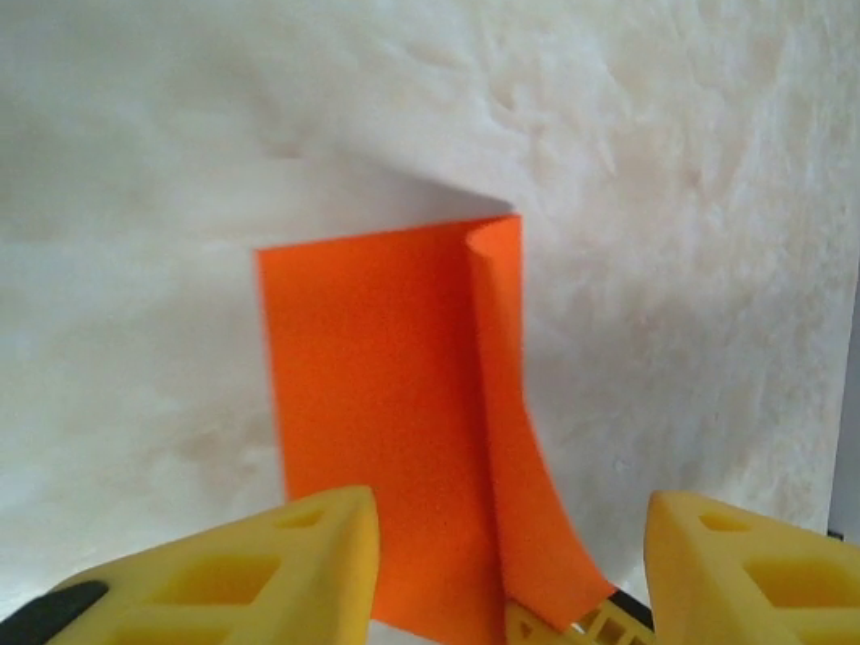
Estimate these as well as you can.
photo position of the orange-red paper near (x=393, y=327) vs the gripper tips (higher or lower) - Higher.
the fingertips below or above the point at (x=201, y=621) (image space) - Above.
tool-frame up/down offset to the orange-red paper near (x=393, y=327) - 2.4 centimetres down.
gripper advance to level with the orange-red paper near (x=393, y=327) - 10.0 centimetres.
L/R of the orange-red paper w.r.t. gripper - Left.
